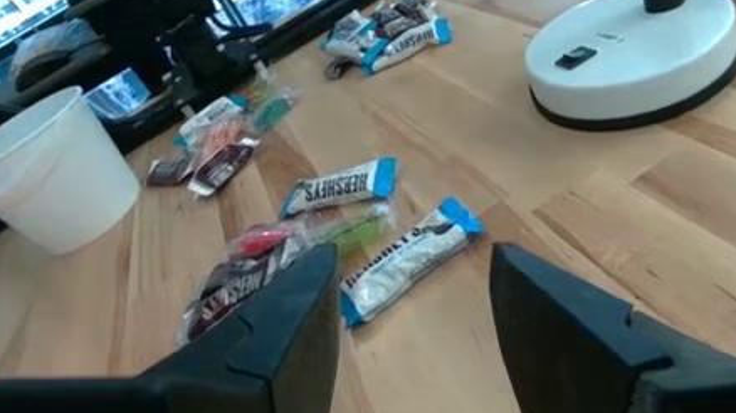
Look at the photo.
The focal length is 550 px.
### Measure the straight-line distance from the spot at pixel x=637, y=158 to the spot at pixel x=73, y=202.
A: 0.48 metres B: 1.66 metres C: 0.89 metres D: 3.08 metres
A

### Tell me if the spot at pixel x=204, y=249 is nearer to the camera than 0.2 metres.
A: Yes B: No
B

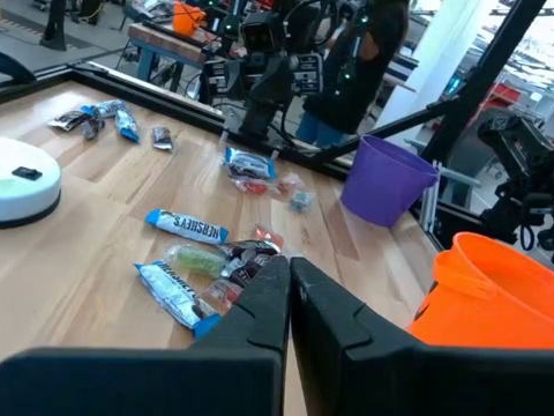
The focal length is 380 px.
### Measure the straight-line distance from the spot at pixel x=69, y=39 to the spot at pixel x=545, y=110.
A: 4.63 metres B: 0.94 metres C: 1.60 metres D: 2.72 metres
A

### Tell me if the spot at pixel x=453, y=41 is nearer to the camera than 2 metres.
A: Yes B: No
B

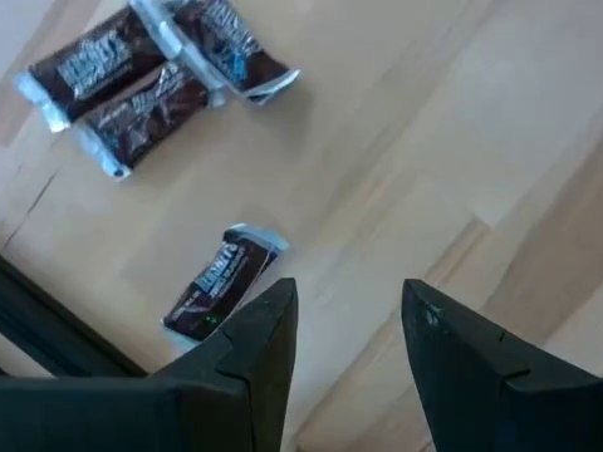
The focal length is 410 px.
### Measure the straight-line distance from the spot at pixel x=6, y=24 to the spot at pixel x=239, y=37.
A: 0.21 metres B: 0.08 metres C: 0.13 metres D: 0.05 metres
C

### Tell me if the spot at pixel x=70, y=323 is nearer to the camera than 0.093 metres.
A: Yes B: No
B

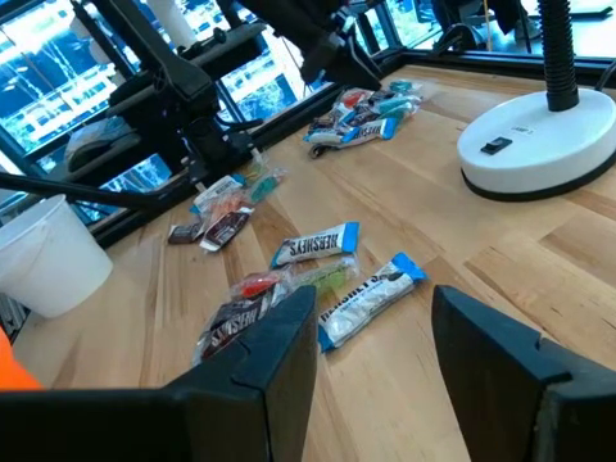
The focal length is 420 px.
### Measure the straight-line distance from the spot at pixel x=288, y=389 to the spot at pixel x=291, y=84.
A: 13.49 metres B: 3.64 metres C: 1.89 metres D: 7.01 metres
B

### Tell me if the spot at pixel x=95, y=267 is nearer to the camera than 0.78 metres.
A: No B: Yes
B

